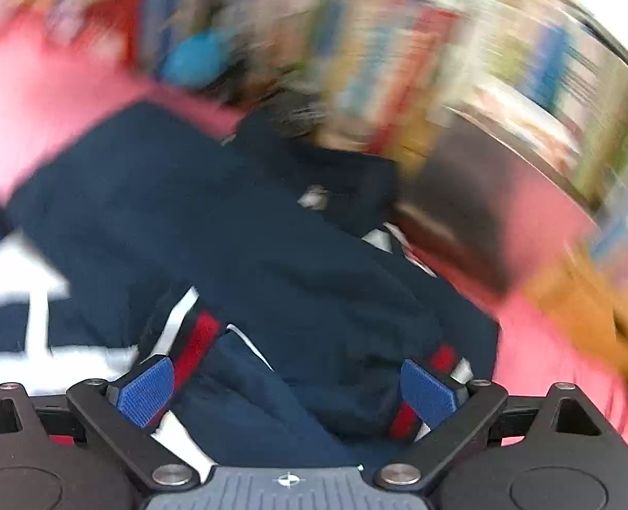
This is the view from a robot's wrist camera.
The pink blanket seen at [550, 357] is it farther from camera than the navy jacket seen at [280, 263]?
Yes

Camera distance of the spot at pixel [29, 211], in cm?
About 25.2 cm

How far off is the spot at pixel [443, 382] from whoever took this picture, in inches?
About 3.7 in

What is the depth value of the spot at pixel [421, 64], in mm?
About 333 mm

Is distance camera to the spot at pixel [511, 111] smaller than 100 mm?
No

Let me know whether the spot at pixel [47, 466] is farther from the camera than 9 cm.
No

